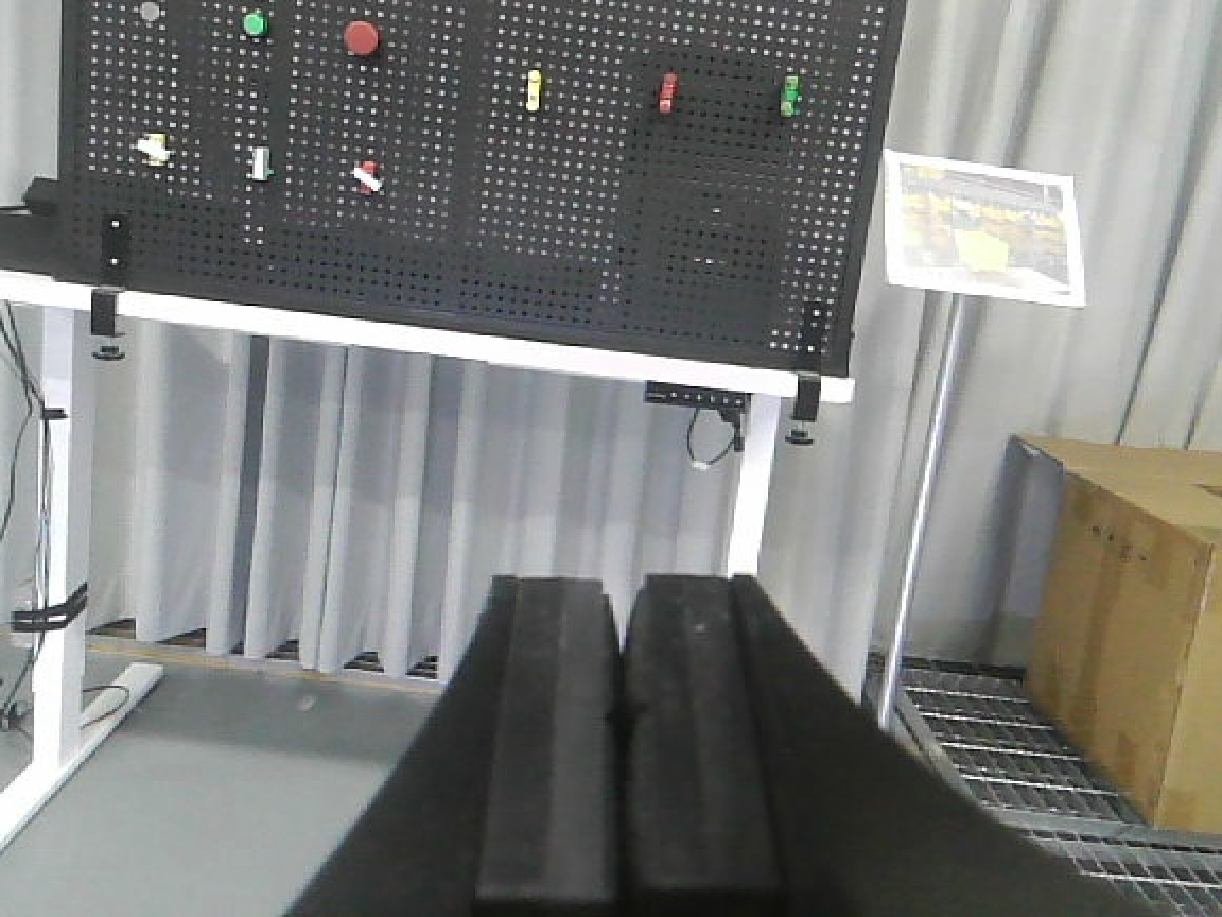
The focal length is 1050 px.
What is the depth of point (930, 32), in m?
1.949
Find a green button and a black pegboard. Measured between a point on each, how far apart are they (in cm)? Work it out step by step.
Green button: pixel (257, 24), depth: about 125.1 cm
Black pegboard: pixel (478, 177), depth: about 129.7 cm
Gap in the image plane: about 30.6 cm
Depth gap = 129.7 - 125.1 = 4.6 cm
Distance = sqrt(gap in the image plane^2 + depth gap^2) = sqrt(30.6^2 + 4.6^2) = 30.9 cm
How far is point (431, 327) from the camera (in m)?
1.332
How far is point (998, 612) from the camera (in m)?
2.263
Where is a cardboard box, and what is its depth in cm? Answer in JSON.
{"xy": [1189, 642], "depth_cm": 156.9}
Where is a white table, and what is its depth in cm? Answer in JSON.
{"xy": [435, 338], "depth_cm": 131.4}
